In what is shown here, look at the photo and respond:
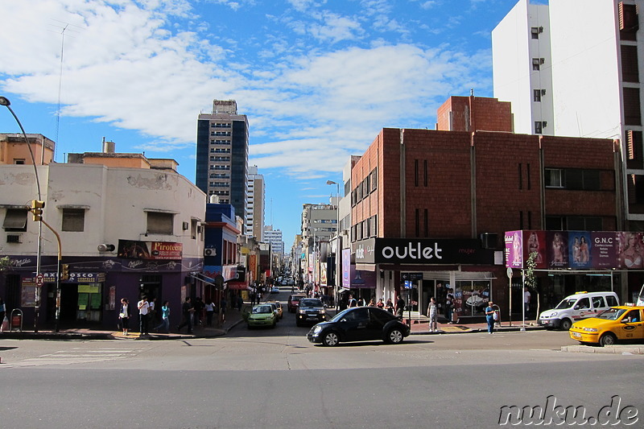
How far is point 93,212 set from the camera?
84.2ft

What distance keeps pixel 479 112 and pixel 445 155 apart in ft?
31.0

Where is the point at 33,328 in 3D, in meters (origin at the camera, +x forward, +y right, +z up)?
(24.20, -13.85, -5.49)

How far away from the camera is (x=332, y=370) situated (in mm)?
12508

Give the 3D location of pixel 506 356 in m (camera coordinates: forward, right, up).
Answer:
(15.21, 5.57, -4.30)

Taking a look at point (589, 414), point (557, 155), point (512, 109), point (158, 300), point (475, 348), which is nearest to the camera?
point (589, 414)

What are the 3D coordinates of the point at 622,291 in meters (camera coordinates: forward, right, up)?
(31.59, 18.83, -4.84)

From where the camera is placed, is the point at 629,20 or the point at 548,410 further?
the point at 629,20

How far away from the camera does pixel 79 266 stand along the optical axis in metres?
25.5

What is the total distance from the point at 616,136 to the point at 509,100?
65.7 feet

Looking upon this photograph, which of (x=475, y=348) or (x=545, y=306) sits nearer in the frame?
(x=475, y=348)

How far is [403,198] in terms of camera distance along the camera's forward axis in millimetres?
31453

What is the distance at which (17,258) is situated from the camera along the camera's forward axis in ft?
82.9

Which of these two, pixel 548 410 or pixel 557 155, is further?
pixel 557 155

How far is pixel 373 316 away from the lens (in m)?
19.8

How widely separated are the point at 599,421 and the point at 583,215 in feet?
91.9

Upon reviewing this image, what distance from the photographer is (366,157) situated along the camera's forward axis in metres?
37.9

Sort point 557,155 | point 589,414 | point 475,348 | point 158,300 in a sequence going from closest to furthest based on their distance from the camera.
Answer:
point 589,414 < point 475,348 < point 158,300 < point 557,155

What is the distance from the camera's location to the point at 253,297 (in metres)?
49.8

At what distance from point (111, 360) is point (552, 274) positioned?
2595cm

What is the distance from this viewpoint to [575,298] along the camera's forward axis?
24906 mm

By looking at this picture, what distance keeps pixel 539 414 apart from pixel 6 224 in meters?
26.3

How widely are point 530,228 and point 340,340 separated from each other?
58.2 feet
